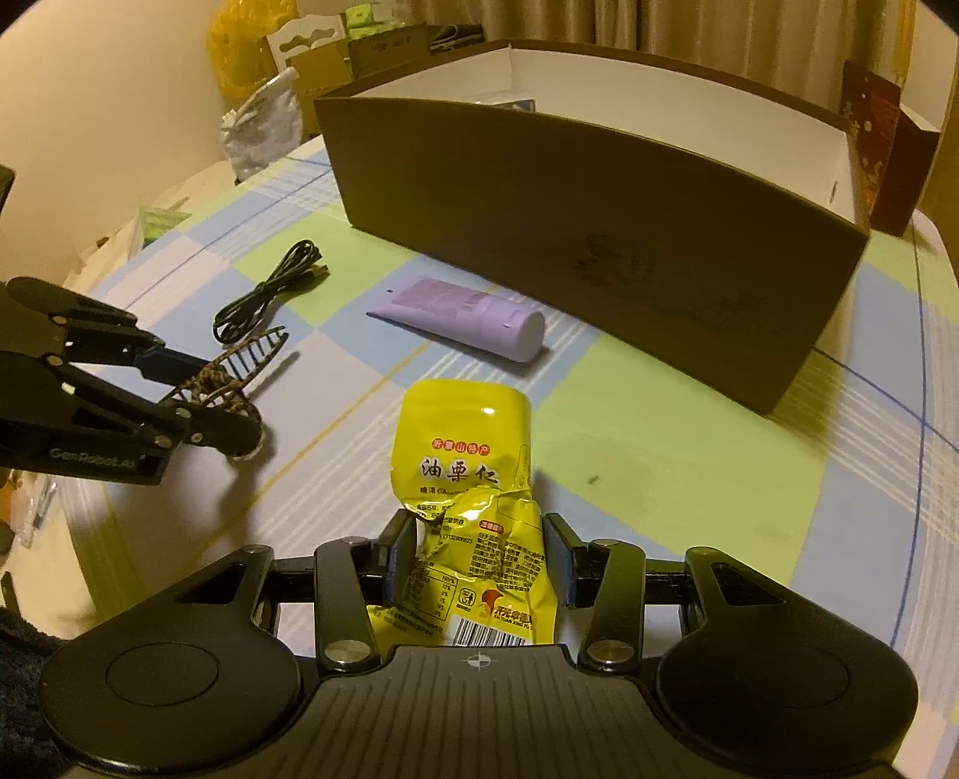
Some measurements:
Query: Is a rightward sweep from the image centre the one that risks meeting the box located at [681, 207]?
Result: yes
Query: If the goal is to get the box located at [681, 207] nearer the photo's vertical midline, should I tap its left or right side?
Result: right
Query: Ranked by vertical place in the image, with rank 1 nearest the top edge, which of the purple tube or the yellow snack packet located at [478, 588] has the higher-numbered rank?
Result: the yellow snack packet
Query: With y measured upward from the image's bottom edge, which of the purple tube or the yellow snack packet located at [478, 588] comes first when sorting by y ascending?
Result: the yellow snack packet
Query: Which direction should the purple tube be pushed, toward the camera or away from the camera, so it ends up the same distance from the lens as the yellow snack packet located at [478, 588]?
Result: toward the camera
